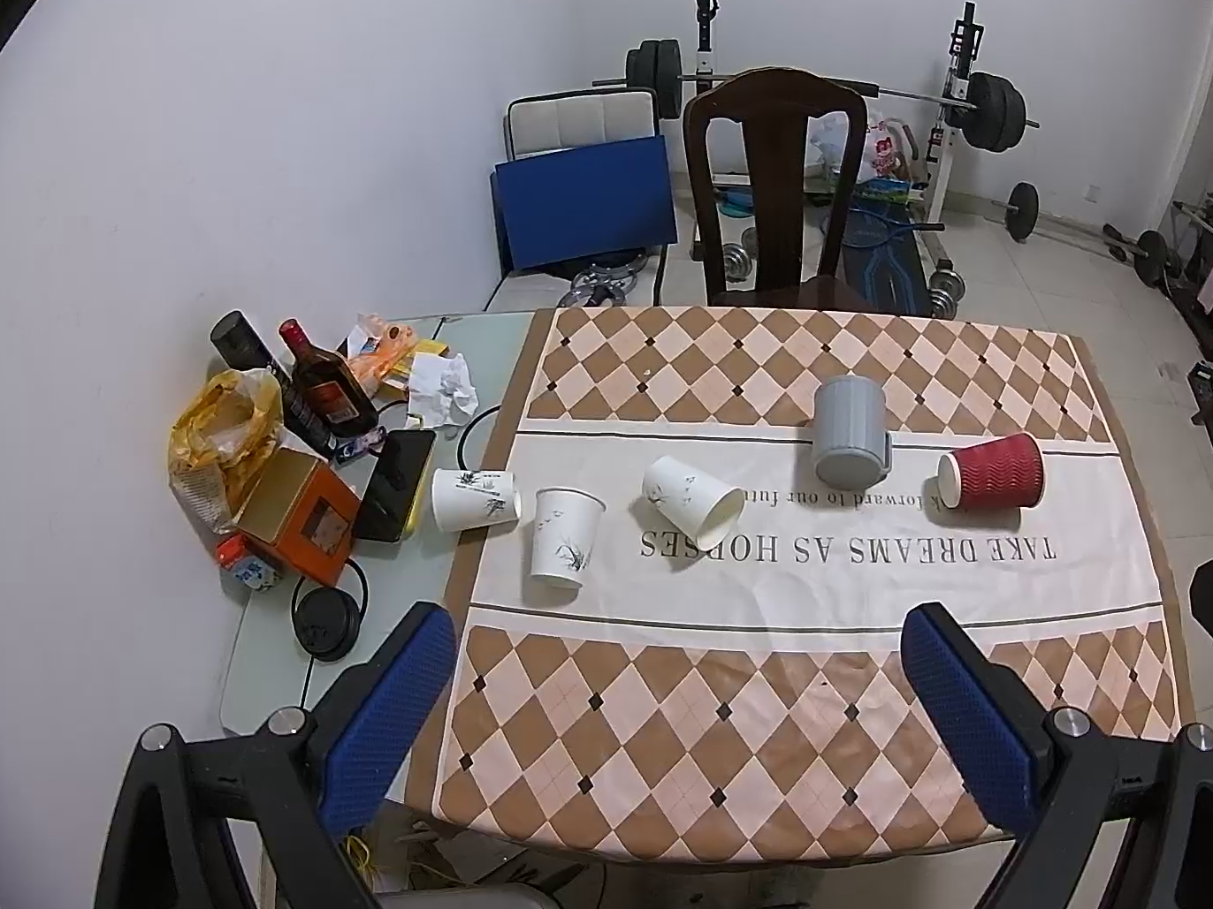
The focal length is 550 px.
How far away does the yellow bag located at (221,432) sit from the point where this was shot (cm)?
47.4 centimeters from the camera.
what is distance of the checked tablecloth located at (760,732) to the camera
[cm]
The camera is 47.2 centimeters from the checked tablecloth located at (760,732).
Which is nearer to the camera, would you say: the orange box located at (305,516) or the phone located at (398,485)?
That's the orange box.
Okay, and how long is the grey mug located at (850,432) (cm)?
Somewhere around 13.7 centimeters.
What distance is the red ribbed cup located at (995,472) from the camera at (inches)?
Depth: 21.4 inches.
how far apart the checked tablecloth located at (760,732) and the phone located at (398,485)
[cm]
The distance is about 52.7 centimeters.
